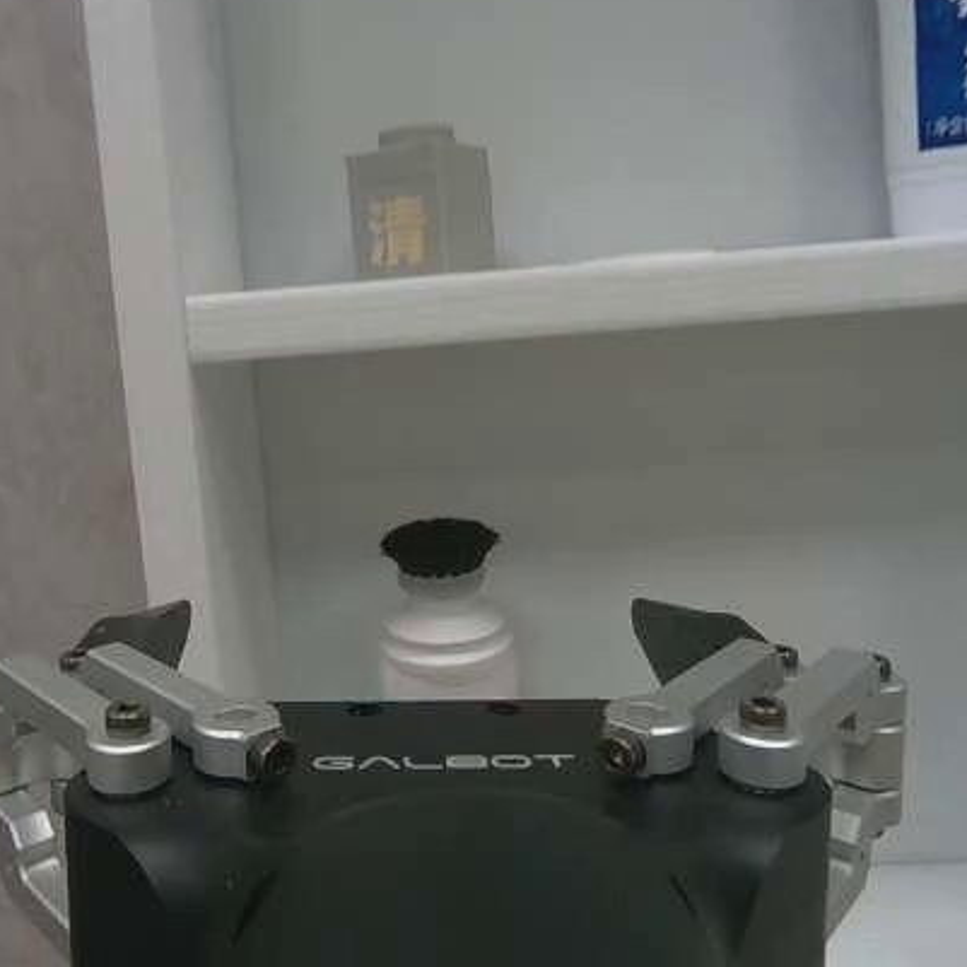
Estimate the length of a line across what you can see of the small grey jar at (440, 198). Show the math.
True size ~ 4.3 cm
Edges: (351, 205), (490, 195)
Size in pixels = sqrt((490 - 351)**2 + (205 - 195)**2) = 139 px
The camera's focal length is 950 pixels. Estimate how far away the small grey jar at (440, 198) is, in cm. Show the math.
Distance from the camera = focal length * true size / size in pixels = 950 * 4.3 / 139 = 29.4 cm
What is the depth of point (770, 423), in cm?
32.8
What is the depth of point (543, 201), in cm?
32.3
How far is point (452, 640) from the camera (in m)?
0.277
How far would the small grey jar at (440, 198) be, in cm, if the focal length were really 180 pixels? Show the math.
Distance from the camera = focal length * true size / size in pixels = 180 * 4.3 / 139 = 5.6 cm
